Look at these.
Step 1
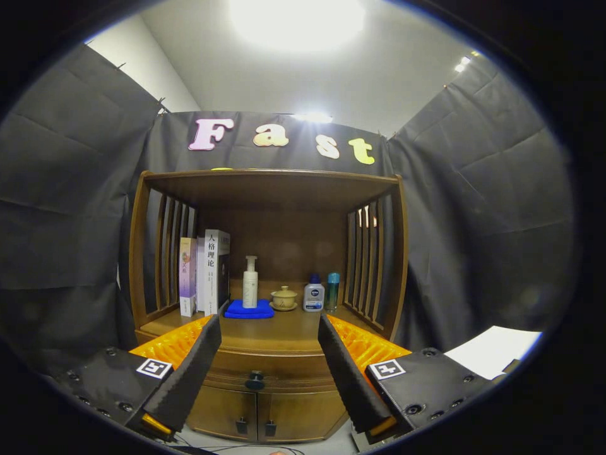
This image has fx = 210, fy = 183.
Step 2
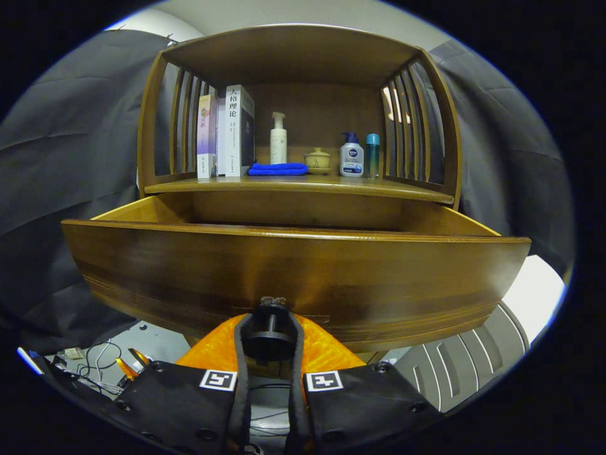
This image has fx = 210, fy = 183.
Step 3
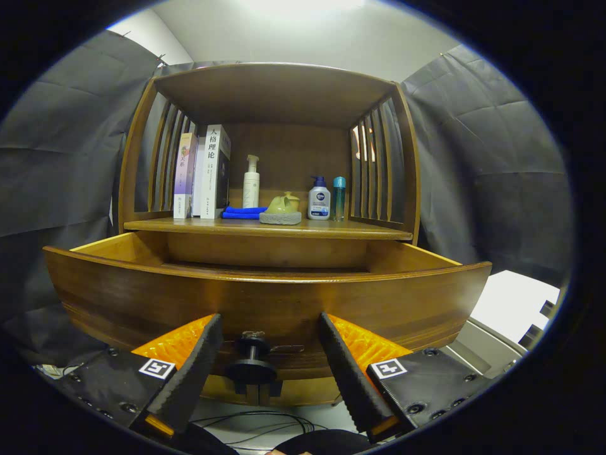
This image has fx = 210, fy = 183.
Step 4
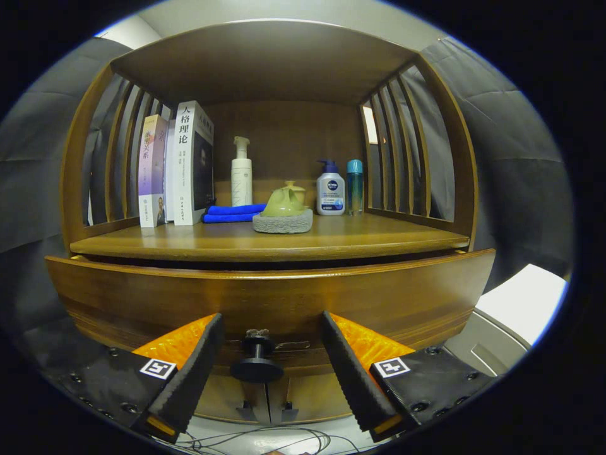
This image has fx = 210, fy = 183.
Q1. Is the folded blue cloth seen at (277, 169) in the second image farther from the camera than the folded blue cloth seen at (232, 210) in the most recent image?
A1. yep

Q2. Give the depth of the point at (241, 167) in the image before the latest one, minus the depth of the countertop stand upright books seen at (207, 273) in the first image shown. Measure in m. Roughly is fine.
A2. 0.15 metres

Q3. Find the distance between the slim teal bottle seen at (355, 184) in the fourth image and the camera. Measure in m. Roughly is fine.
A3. 0.44 metres

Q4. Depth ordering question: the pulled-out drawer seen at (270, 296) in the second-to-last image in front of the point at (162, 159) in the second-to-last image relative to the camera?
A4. yep

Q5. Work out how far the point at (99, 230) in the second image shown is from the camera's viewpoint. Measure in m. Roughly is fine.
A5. 0.12 metres

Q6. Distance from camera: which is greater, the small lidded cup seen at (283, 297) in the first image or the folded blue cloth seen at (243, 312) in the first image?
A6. the small lidded cup

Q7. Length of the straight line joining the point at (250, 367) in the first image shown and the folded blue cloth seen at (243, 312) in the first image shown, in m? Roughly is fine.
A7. 0.21 metres

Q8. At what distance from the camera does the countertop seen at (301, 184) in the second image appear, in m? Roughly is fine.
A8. 0.28 metres

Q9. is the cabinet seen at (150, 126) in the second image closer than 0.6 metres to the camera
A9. yep

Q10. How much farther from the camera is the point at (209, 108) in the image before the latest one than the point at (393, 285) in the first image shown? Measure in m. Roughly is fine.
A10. 0.08 metres

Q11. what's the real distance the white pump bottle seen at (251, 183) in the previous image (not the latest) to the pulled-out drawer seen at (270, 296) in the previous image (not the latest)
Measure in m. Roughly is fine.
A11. 0.45 metres

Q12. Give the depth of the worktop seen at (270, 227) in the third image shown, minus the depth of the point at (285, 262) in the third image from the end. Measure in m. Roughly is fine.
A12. 0.18 metres

